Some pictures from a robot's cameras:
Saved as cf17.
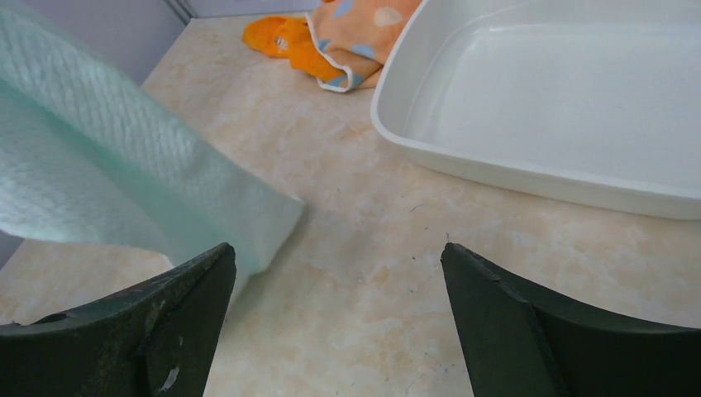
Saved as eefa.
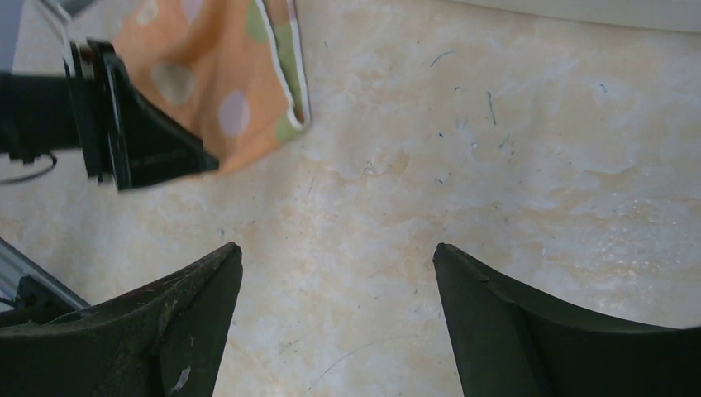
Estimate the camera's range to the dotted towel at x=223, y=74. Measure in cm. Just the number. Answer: 36.4
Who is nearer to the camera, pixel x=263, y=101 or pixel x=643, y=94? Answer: pixel x=643, y=94
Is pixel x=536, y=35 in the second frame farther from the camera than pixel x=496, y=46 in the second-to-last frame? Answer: No
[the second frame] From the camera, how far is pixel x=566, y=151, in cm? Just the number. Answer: 23.0
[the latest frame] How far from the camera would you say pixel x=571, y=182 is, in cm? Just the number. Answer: 22.8
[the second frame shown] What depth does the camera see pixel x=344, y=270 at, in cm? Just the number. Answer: 29.8
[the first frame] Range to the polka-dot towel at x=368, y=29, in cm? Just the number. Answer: 52.6
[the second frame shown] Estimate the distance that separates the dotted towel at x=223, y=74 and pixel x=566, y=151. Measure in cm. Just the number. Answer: 31.7
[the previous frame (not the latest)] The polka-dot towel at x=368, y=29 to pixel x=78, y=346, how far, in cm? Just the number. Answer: 54.8
